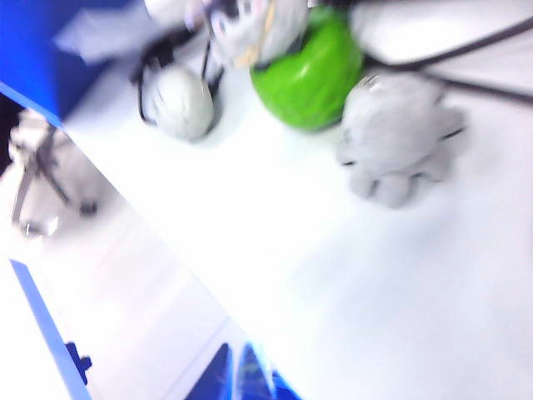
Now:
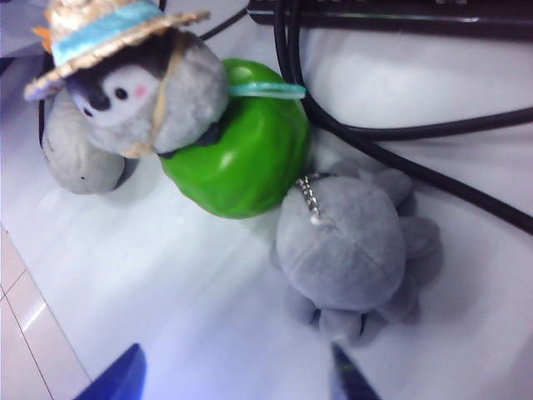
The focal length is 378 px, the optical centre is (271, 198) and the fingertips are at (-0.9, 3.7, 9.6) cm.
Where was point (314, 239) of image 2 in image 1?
[374, 103]
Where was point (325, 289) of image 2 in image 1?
[383, 139]
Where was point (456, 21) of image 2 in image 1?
out of view
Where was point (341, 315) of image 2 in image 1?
[395, 176]
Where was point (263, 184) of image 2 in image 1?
[332, 86]
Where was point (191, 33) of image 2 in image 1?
out of view
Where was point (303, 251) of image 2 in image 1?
[367, 112]
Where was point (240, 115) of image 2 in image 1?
[316, 36]
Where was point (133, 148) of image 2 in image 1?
[247, 52]
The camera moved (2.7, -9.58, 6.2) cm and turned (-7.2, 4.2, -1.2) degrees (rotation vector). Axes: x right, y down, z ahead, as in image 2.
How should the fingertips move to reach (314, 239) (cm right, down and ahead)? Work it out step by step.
Match in image 1: (374, 103)
Lens distortion: small
Without the rotation = (374, 103) rotated by (7.2, -4.2, 1.2) degrees = (351, 55)
Parallax in y = 55 − 239 = -184 px
Pixels from centre = 55 − 198 = -143 px
Depth = (focal length × move down − pixels from centre × move ahead) / parallax = (378 × (-9.58) − (-143) × 6.2) / (-184) = (-3621.24 − (-886.6)) / (-184) = -2734.64 / (-184) = 14.9 cm
Right of the camera = (x − centre x) × depth / focal length = (314 − 271) × 14.9 / 378 = 1.7 cm
Down from the camera = (y − centre y) × depth / focal length = (239 − 198) × 14.9 / 378 = 1.6 cm
From the fingertips = (right, down, depth) − fingertips = (1.7, 1.6, 14.9) − (-0.9, 3.7, 9.6) = (2.6, -2.1, 5.3) cm
Between the fingers? no
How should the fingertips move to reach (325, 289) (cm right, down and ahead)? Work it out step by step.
Match in image 1: (383, 139)
Lens distortion: small
Without the rotation = (383, 139) rotated by (7.2, -4.2, 1.2) degrees = (358, 93)
Parallax in y = 93 − 289 = -196 px
Pixels from centre = 93 − 198 = -105 px
Depth = (focal length × move down − pixels from centre × move ahead) / parallax = (378 × (-9.58) − (-105) × 6.2) / (-196) = (-3621.24 − (-651)) / (-196) = -2970.24 / (-196) = 15.2 cm
Right of the camera = (x − centre x) × depth / focal length = (325 − 271) × 15.2 / 378 = 2.2 cm
Down from the camera = (y − centre y) × depth / focal length = (289 − 198) × 15.2 / 378 = 3.7 cm
From the fingertips = (right, down, depth) − fingertips = (2.2, 3.7, 15.2) − (-0.9, 3.7, 9.6) = (3.1, 0.0, 5.6) cm
Between the fingers? no
